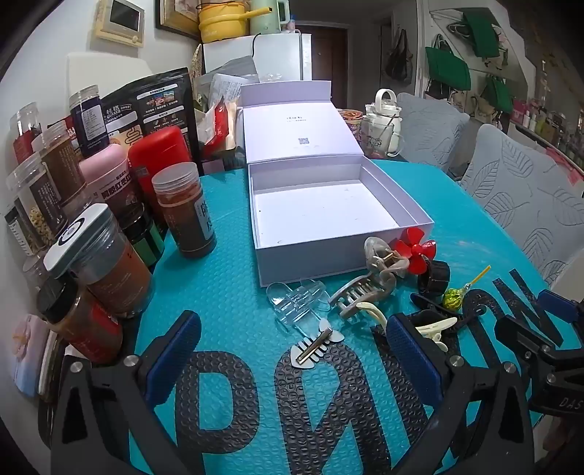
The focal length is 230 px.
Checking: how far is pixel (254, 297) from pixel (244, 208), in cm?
17.9
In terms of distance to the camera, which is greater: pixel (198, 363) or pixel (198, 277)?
pixel (198, 277)
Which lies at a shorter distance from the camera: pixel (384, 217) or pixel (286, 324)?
pixel (286, 324)
